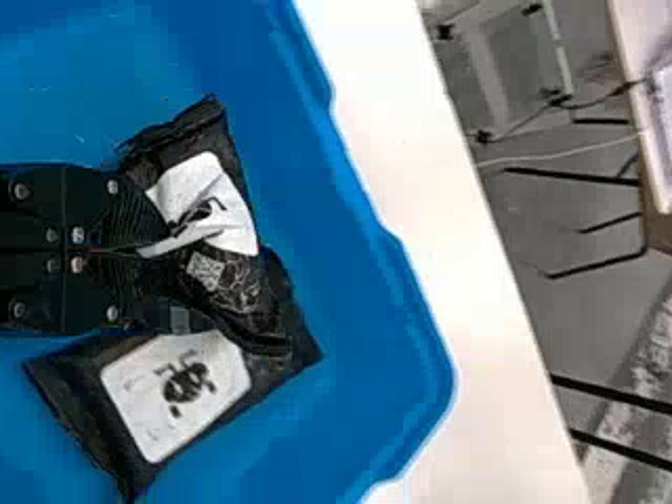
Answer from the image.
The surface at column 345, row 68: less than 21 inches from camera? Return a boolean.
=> true
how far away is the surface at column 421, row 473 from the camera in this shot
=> 15.5 inches
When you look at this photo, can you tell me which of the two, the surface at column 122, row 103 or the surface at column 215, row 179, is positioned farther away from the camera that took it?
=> the surface at column 122, row 103
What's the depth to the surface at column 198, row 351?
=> 9.1 inches
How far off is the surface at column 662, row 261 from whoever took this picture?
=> 116.1 inches
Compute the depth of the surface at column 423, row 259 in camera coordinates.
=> 15.4 inches
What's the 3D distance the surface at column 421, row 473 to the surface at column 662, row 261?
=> 127.2 inches
